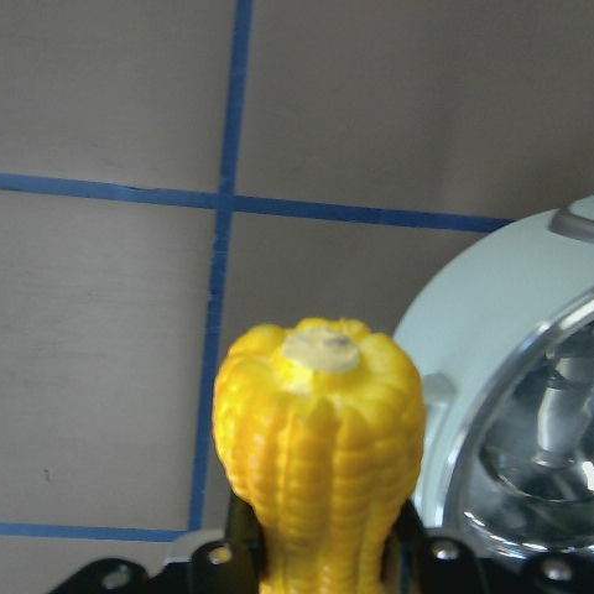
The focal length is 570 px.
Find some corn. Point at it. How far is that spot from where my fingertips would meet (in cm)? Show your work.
Where the fingertips would meet: at (313, 504), depth ≈ 16.0 cm
Corn: at (319, 413), depth ≈ 11.1 cm
Ahead = object depth - fingertip depth = 11.1 - 16.0 = -4.9 cm
Right of the fingertips ≈ -0.2 cm
Down from the fingertips ≈ -3.6 cm
Distance = sqrt(ahead^2 + right^2 + down^2) = sqrt((-4.9)^2 + (-0.2)^2 + (-3.6)^2) = 6.1 cm
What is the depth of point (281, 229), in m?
0.37
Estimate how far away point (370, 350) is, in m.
0.12
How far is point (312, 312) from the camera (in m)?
0.38
